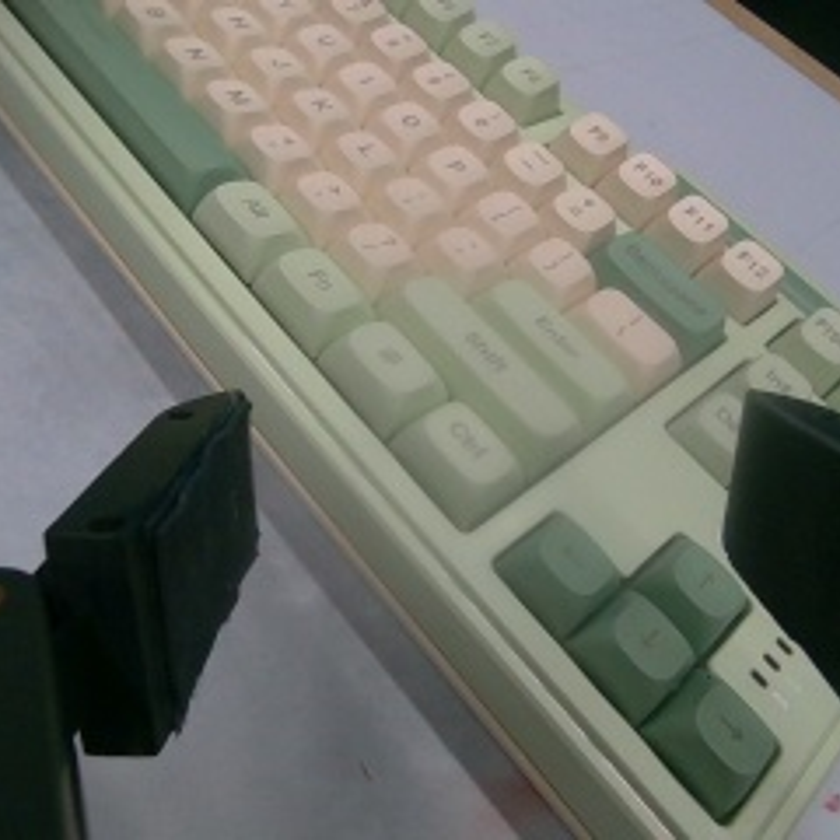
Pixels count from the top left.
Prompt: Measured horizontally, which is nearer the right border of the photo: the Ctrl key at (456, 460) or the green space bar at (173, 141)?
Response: the Ctrl key

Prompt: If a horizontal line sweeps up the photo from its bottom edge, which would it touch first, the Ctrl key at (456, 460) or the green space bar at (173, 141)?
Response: the Ctrl key

